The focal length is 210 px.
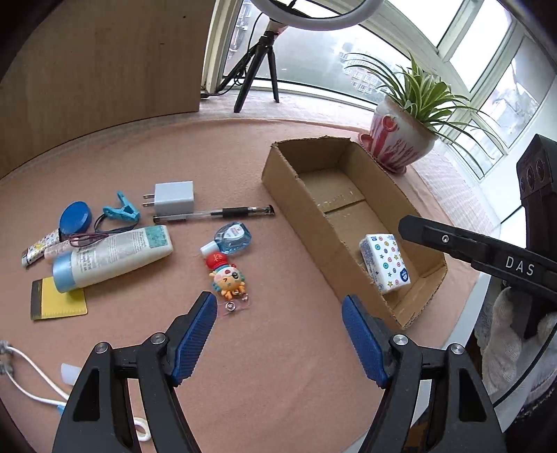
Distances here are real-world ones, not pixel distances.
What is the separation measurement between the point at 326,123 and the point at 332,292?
0.43 m

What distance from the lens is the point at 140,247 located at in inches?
7.00

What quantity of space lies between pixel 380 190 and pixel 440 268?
0.530 ft

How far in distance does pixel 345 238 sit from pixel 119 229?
0.947 feet

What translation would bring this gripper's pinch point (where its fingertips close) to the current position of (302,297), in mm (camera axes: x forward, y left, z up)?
(100, -26, -33)

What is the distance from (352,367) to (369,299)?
86 millimetres

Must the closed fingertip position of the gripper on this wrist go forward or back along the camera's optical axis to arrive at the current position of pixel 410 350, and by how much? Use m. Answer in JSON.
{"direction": "back", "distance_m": 0.069}

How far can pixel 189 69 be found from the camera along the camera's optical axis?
287mm

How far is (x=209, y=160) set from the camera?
0.30 metres

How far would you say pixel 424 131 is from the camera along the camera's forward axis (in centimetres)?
33.2

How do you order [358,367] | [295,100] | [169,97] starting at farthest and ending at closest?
[295,100] > [169,97] > [358,367]

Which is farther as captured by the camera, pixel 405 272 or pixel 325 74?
pixel 325 74

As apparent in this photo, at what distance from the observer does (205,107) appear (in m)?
0.39

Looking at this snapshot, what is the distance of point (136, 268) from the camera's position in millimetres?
188

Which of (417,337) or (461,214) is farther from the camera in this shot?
(461,214)

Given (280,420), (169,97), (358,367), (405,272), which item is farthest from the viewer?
(169,97)

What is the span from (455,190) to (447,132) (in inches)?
37.39

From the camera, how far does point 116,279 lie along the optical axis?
0.17 meters

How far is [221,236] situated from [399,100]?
46.5 cm

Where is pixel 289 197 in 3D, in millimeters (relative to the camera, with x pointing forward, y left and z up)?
(256, -12, 46)

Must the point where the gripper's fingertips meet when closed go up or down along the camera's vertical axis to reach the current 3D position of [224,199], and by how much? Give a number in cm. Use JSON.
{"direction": "up", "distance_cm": 8.2}

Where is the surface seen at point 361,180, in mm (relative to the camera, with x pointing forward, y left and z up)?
(347, -143, 97)

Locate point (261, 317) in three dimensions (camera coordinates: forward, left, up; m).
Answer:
(0.206, 0.018, -0.082)

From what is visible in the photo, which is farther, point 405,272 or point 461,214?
point 461,214

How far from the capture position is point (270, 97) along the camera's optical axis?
0.49 metres

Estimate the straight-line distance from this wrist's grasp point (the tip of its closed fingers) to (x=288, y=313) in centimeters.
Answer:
9.8

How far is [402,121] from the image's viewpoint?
341 mm
